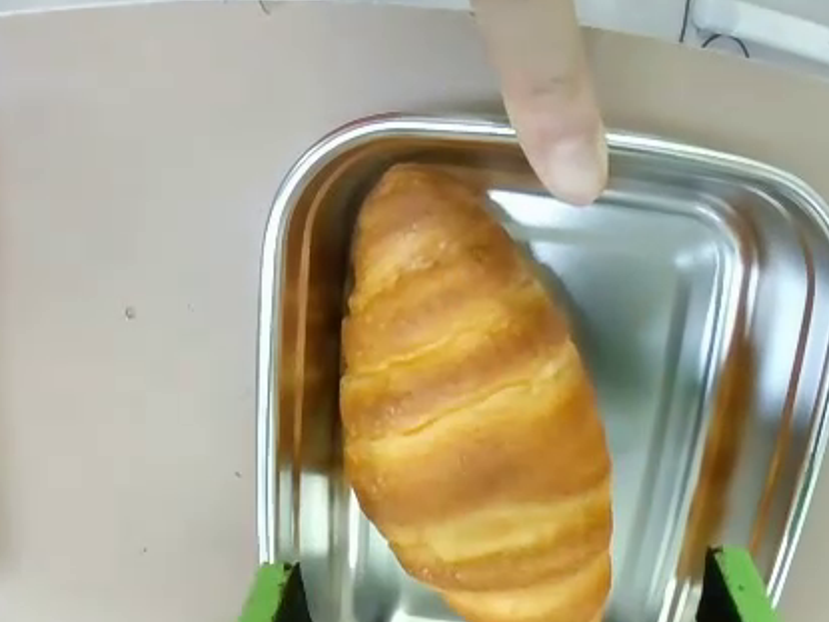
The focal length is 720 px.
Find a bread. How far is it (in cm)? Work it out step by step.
Position in the image: (474, 431)
Edge pixels: (340, 420), (596, 409)
Apparent size = sqrt((596 - 340)^2 + (420 - 409)^2) = 256 px
True size ≈ 6.4 cm
Depth = focal length * true size / apparent size = 720 * 6.4 / 256 = 18.0 cm
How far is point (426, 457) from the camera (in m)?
0.167
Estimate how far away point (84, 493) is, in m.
0.232
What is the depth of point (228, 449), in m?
0.222
